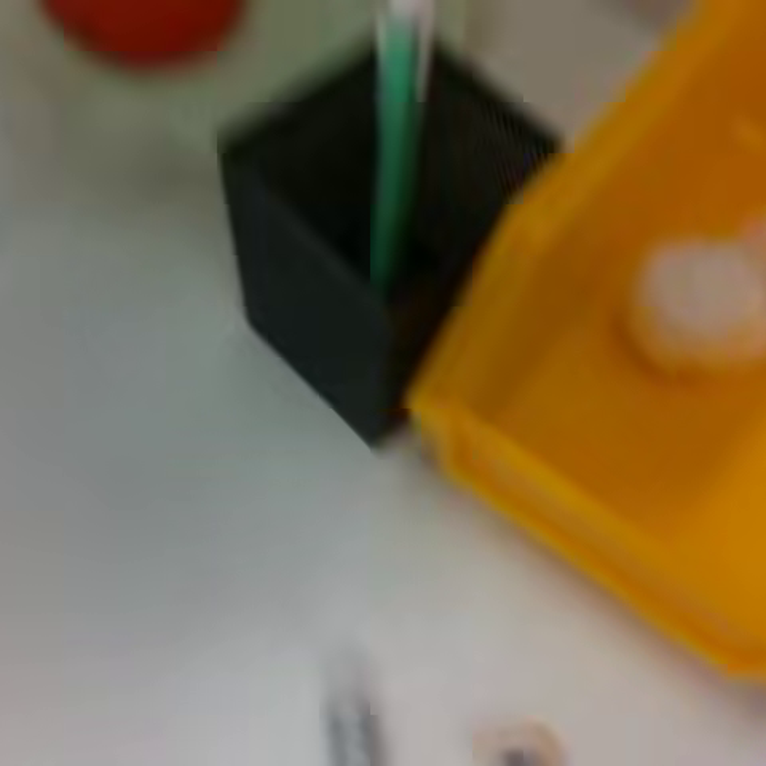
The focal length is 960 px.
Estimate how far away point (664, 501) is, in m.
0.342
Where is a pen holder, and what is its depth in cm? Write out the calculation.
Location: (318, 307)
Edge pixels: (222, 141), (464, 279)
Size in the image = sqrt((464 - 222)**2 + (279 - 141)**2) = 279 px
True size ~ 8.2 cm
Distance from the camera = focal length * true size / size in the image = 960 * 8.2 / 279 = 28.2 cm
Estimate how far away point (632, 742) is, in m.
0.309
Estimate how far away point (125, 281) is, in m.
0.382
